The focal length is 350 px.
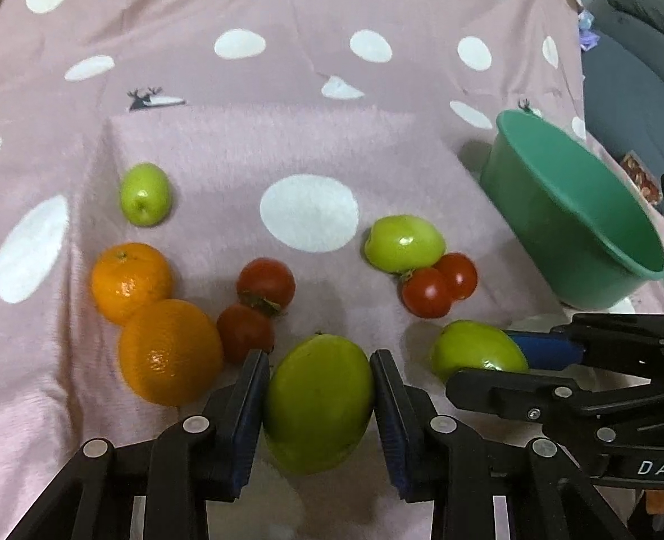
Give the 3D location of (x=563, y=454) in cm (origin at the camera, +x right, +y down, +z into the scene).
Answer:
(5.6, 4.4, 6.0)

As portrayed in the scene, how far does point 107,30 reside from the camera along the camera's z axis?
311 mm

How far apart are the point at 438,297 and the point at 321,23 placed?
45.2 centimetres

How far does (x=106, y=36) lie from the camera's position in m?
0.316

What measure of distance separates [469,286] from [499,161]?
11.0 centimetres

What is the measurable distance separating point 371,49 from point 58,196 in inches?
18.34

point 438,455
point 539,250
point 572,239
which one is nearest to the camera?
point 438,455

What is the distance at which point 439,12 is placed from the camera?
0.466 meters

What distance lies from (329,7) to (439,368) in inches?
20.73

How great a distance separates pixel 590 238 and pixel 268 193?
8.67 inches

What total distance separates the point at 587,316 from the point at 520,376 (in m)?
0.080

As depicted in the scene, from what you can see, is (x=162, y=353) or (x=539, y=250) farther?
(x=539, y=250)

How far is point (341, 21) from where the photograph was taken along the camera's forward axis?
43.1 cm

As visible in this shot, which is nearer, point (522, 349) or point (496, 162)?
point (522, 349)

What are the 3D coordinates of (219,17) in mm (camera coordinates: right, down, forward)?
(-153, -353, 370)

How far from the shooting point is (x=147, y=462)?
0.064 metres

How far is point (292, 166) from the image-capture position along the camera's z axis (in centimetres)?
25.4

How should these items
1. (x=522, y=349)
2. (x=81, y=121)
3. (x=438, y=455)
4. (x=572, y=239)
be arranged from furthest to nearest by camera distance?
(x=81, y=121)
(x=572, y=239)
(x=522, y=349)
(x=438, y=455)

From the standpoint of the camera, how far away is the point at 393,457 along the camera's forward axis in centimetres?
7.9

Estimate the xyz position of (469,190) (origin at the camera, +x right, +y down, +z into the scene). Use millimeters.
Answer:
(106, -61, 247)

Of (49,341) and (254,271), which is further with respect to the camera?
(254,271)

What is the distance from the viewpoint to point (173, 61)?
0.335 m

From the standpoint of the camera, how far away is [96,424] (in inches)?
4.55
